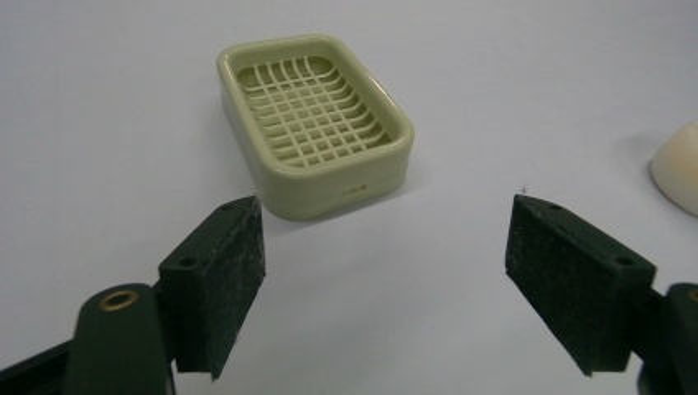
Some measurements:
z offset the spot at (x=604, y=81) from the soap dish near (x=315, y=120): 9.3 cm
z offset the spot at (x=209, y=181) from the spot at (x=239, y=376): 5.8 cm
z offset the spot at (x=672, y=69) from the spot at (x=502, y=359): 17.5 cm
z offset the spot at (x=351, y=101) from the spot at (x=483, y=250): 4.0 cm
